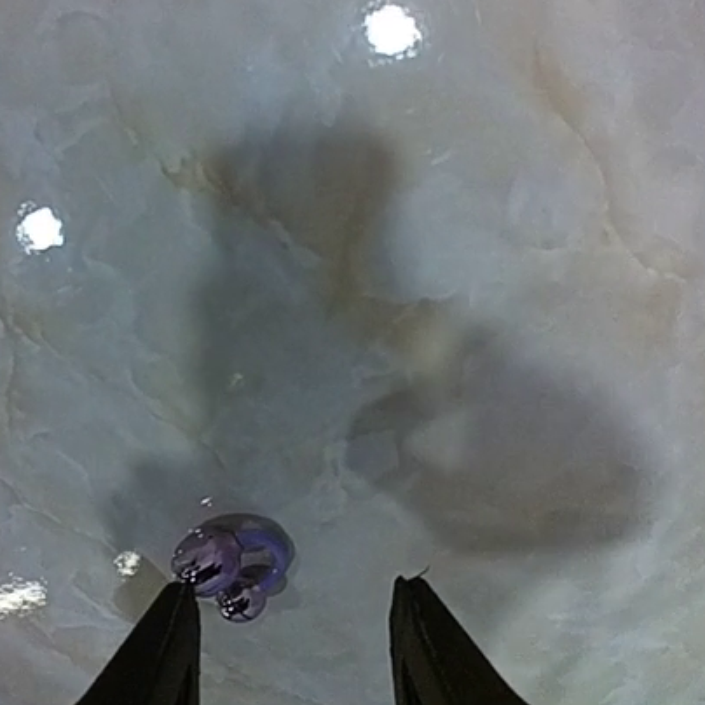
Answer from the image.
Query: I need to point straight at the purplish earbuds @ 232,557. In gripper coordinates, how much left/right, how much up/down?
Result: left by 0.014 m and down by 0.028 m
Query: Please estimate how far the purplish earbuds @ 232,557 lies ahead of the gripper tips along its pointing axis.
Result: 0.036 m
